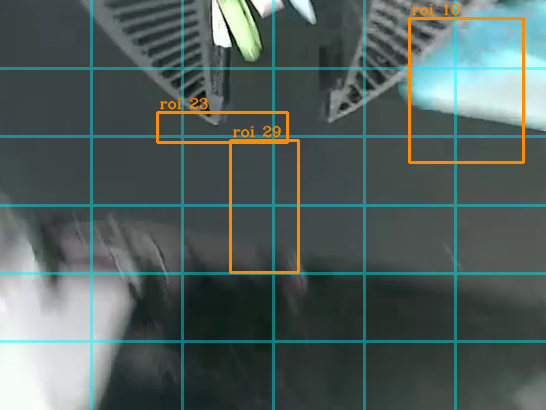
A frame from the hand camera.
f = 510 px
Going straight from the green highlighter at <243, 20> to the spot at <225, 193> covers 16.4cm.
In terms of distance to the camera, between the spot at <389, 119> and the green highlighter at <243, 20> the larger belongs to the spot at <389, 119>.
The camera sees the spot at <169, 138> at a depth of 40.7cm.
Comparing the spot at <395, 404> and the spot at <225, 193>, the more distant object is the spot at <395, 404>.
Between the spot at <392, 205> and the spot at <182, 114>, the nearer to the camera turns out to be the spot at <182, 114>.
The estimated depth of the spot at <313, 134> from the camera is 39.6cm.
